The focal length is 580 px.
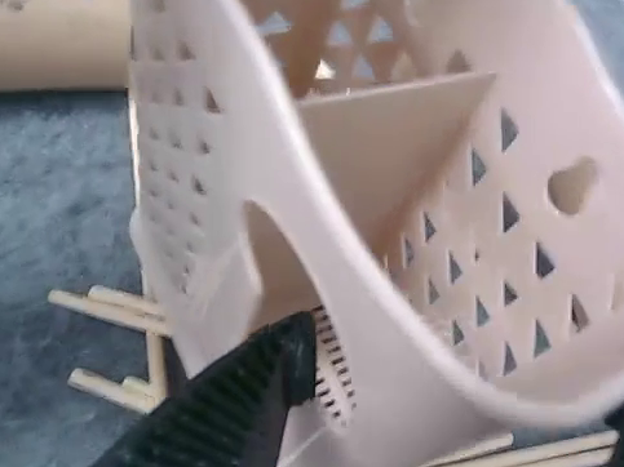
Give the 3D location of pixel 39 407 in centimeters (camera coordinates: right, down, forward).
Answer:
(-10.1, 6.5, 22.7)

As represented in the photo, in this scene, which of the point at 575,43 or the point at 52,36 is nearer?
the point at 575,43

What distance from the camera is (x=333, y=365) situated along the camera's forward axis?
242mm

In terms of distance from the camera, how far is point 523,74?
0.167m

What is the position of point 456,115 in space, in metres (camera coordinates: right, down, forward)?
(0.047, -0.038, 0.184)

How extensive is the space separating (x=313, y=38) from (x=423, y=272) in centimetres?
10.0

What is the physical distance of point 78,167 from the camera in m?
0.273

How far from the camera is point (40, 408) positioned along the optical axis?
0.227 meters

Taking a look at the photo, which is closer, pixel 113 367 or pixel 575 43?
pixel 575 43

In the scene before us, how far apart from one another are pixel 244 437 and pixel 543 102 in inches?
4.89

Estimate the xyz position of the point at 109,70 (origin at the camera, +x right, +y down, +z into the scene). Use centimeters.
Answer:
(-8.6, -7.0, 25.8)

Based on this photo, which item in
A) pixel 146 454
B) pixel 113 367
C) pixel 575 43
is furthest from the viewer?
pixel 113 367

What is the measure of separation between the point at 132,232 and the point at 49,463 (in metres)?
0.092

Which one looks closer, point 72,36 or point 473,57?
point 473,57

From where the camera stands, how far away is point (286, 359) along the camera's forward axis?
115 millimetres

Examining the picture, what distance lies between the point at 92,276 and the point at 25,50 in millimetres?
93

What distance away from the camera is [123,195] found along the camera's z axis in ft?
0.886

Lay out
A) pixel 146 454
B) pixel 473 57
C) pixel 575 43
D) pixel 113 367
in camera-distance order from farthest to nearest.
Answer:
pixel 113 367, pixel 473 57, pixel 575 43, pixel 146 454

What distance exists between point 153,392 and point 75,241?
74 millimetres

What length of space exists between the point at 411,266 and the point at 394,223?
1.9 cm

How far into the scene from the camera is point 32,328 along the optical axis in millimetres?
239

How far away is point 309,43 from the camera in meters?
0.221

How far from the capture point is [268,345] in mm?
115
